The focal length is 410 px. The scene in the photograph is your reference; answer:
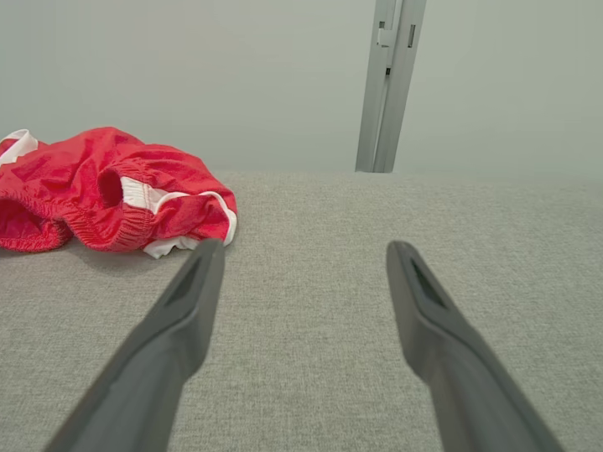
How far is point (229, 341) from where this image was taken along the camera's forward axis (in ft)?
0.788

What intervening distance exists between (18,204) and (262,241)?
7.58 inches

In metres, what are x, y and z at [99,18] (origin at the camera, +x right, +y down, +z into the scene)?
(-0.320, -0.332, 0.639)

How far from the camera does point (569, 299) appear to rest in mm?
285

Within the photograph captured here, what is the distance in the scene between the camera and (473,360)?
2.79 inches

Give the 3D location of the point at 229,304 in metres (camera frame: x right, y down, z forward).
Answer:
(-0.046, 0.051, 0.265)

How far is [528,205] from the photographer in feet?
1.354

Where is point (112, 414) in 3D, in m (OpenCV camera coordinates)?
(-0.028, 0.028, 0.060)

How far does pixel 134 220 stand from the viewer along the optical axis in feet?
0.886

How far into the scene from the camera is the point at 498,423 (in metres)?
0.061

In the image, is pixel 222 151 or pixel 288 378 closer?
pixel 288 378

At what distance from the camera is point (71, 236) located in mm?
318

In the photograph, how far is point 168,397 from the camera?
0.231 ft

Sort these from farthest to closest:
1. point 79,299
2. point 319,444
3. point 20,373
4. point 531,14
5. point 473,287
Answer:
point 531,14
point 473,287
point 79,299
point 20,373
point 319,444

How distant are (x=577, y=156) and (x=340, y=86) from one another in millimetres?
494

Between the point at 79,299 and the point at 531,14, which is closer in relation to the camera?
the point at 79,299

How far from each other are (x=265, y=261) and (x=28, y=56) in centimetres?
63.8

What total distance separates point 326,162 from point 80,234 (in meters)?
0.557

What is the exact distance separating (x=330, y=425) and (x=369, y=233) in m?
0.176

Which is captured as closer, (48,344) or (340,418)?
(340,418)

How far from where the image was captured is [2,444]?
0.604 feet

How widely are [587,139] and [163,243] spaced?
832 mm

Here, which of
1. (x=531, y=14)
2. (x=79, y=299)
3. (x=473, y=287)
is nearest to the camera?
(x=79, y=299)
